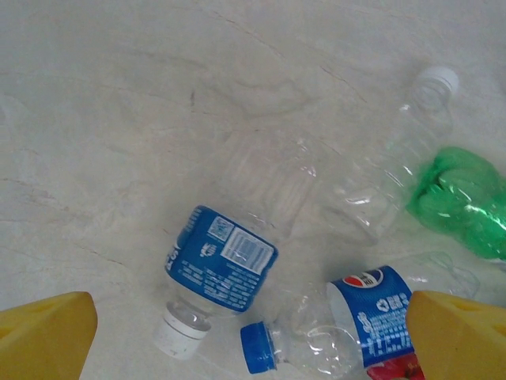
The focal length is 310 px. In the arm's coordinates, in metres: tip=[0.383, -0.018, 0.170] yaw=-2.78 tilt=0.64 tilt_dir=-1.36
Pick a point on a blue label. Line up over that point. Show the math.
Blue label: at (221, 265)
Spot straight below the gripper: (234, 279)
Error right in the picture ~ -0.008 m
Error up in the picture ~ 0.008 m
Picture right, in the arm's axes = (cos(yaw), sin(yaw)) = (cos(-2.78), sin(-2.78)) = (-0.935, -0.354)
Picture up, in the arm's axes = (-sin(yaw), cos(yaw)) = (0.354, -0.935)
Move = error right * picture right + error up * picture up = -0.008 * (-0.935, -0.354) + 0.008 * (0.354, -0.935) = (0.010, -0.005) m
New position = tip + move = (0.383, -0.018) + (0.010, -0.005) = (0.393, -0.023) m
Length of the move = sqrt(0.010**2 + (-0.005)**2) = 0.011 m
Lined up to begin with (within 0.02 m)? 0.011 < 0.02, so yes
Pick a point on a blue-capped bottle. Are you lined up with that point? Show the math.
Blue-capped bottle: at (348, 324)
Spot straight below the gripper: (234, 279)
Error right in the picture ~ 0.069 m
Error up in the picture ~ -0.029 m
Picture right, in the arm's axes = (cos(yaw), sin(yaw)) = (cos(-2.78), sin(-2.78)) = (-0.935, -0.354)
Picture up, in the arm's axes = (-sin(yaw), cos(yaw)) = (0.354, -0.935)
Move = error right * picture right + error up * picture up = 0.069 * (-0.935, -0.354) + (-0.029) * (0.354, -0.935) = (-0.075, 0.003) m
New position = tip + move = (0.383, -0.018) + (-0.075, 0.003) = (0.308, -0.015) m
Length of the move = sqrt((-0.075)**2 + 0.003**2) = 0.075 m
Lined up (within 0.02 m)? 0.075 >= 0.02, so no
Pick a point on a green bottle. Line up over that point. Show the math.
Green bottle: at (466, 198)
Spot straight below the gripper: (234, 279)
Error right in the picture ~ 0.155 m
Error up in the picture ~ 0.047 m
Picture right, in the arm's axes = (cos(yaw), sin(yaw)) = (cos(-2.78), sin(-2.78)) = (-0.935, -0.354)
Picture up, in the arm's axes = (-sin(yaw), cos(yaw)) = (0.354, -0.935)
Move = error right * picture right + error up * picture up = 0.155 * (-0.935, -0.354) + 0.047 * (0.354, -0.935) = (-0.128, -0.099) m
New position = tip + move = (0.383, -0.018) + (-0.128, -0.099) = (0.255, -0.117) m
Length of the move = sqrt((-0.128)**2 + (-0.099)**2) = 0.162 m
Lined up to begin with (within 0.02 m)? 0.162 >= 0.02, so no
